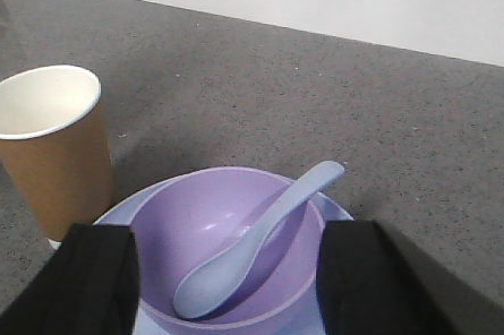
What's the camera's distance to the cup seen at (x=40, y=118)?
44.0cm

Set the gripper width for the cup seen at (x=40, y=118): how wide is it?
7.6cm

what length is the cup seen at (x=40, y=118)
12.6cm

